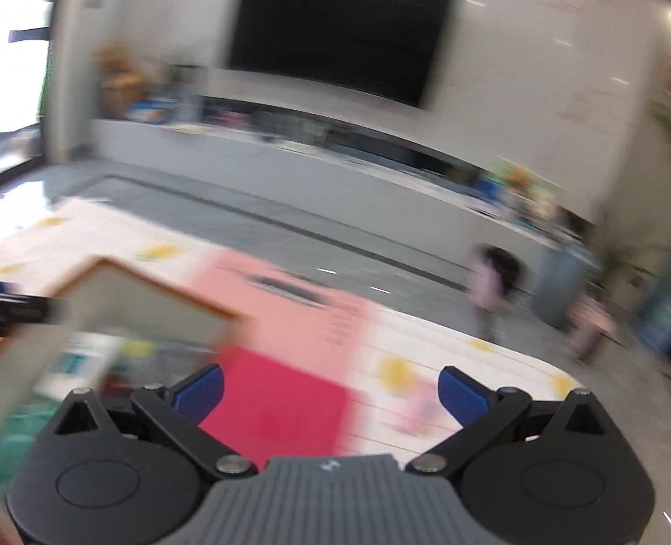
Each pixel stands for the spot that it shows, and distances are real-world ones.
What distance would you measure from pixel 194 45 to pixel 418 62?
4.593 feet

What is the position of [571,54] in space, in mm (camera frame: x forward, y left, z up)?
(1136, -1251, 1180)

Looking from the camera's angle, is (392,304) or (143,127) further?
(143,127)

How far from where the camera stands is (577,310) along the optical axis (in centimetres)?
141.9

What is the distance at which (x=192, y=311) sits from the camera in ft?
1.045

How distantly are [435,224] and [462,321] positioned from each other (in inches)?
21.39

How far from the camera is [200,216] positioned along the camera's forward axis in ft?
4.945

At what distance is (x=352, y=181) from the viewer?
5.315 feet

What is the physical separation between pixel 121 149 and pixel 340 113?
1532mm

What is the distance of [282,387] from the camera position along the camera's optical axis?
9.74 inches

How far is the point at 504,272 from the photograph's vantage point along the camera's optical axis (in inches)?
49.51

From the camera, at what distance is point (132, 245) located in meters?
0.529

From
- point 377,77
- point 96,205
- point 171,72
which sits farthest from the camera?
point 171,72

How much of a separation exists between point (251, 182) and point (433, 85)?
43.21 inches

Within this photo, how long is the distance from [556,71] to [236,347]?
6.363ft

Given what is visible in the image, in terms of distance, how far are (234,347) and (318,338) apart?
0.200 metres

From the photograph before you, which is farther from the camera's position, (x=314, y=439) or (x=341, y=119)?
(x=341, y=119)

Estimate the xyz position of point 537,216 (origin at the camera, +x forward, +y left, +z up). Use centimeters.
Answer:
(155.5, -109.4, 31.3)

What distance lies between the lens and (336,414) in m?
0.238

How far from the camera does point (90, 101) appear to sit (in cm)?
179.2

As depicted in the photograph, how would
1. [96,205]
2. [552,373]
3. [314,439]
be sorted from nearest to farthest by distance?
[314,439] < [552,373] < [96,205]

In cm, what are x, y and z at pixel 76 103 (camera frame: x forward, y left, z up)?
(169.3, 194.7, 131.5)

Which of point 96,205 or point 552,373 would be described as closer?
point 552,373
